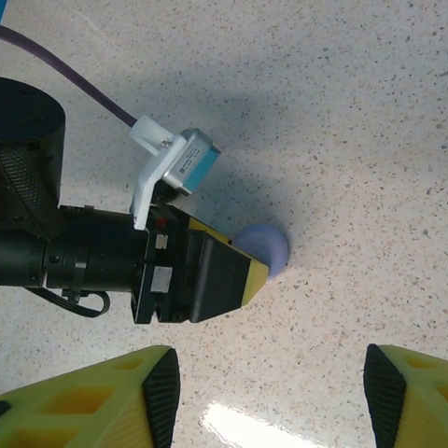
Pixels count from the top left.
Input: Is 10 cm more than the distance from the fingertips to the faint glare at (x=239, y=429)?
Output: no
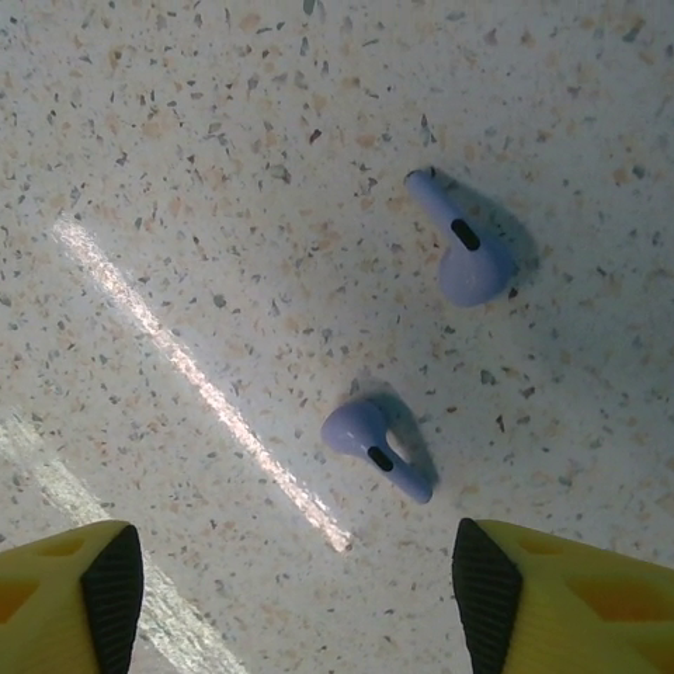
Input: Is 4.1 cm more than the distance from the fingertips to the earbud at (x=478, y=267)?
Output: no
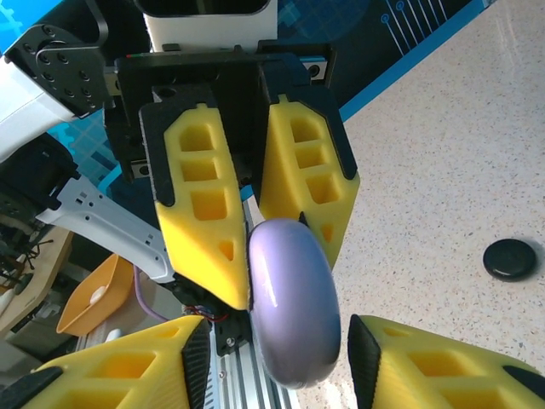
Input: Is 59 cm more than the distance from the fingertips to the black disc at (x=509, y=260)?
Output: yes
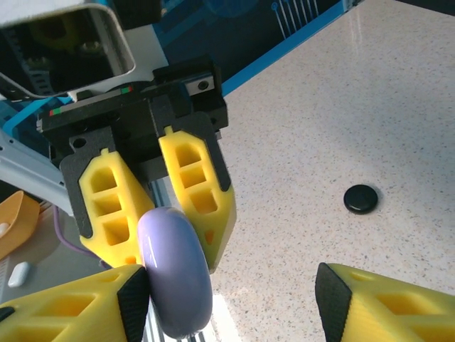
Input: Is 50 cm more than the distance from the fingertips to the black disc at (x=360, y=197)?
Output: yes
